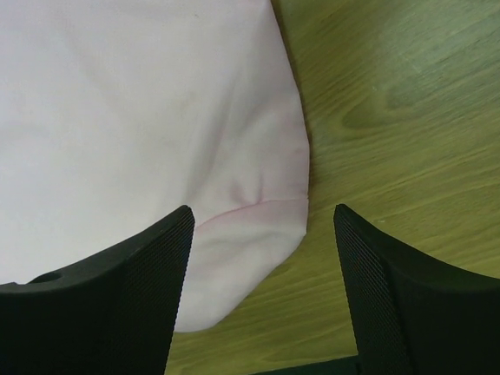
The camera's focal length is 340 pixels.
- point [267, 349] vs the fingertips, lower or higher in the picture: lower
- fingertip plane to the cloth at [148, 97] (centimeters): 6.6
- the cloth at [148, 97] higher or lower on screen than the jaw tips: higher
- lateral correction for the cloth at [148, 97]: left
